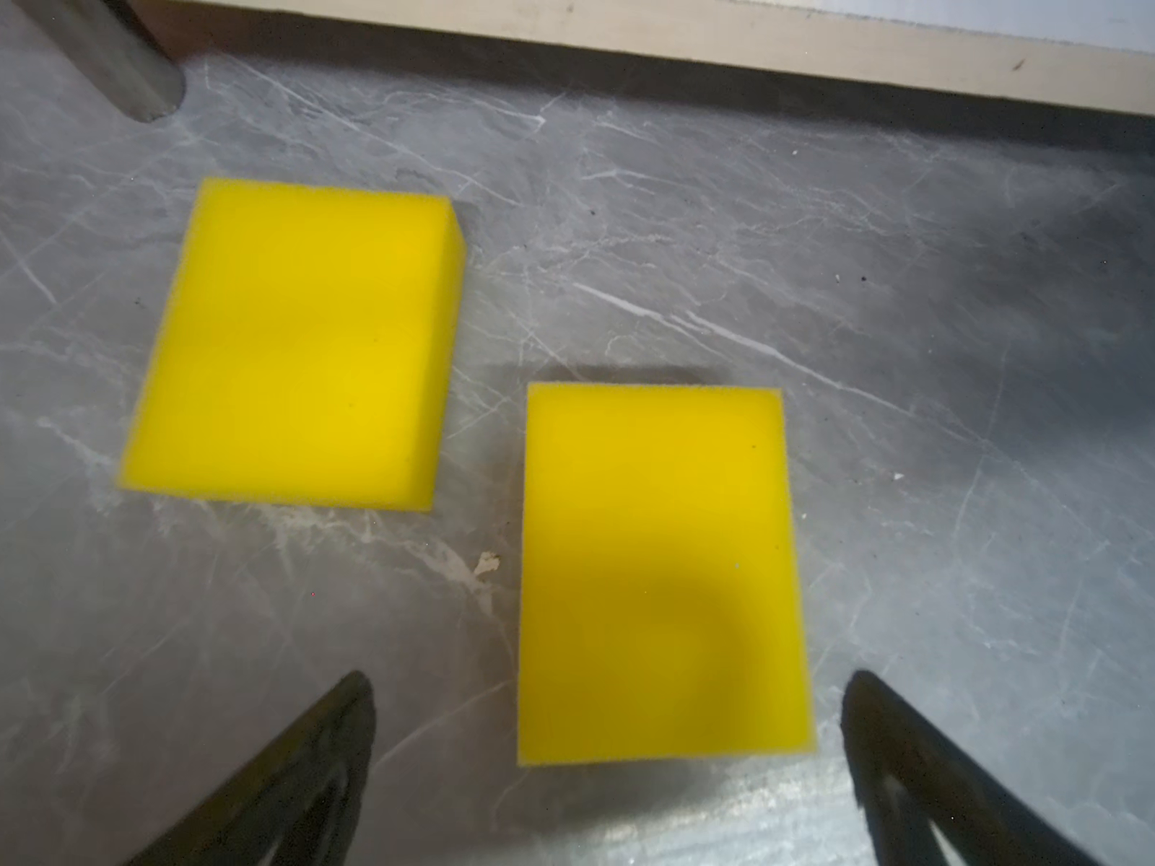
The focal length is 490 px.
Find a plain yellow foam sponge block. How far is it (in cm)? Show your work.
Pixel: (663, 647)
Endpoints: (522, 574), (795, 570)
Apparent size = sqrt((795 - 522)**2 + (574 - 570)**2) = 273 px
Actual size ~ 7.0 cm
Distance = focal length * actual size / apparent size = 490 * 7.0 / 273 = 12.6 cm
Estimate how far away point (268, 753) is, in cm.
7.3
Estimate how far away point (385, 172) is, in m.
0.175
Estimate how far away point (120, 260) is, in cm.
15.9
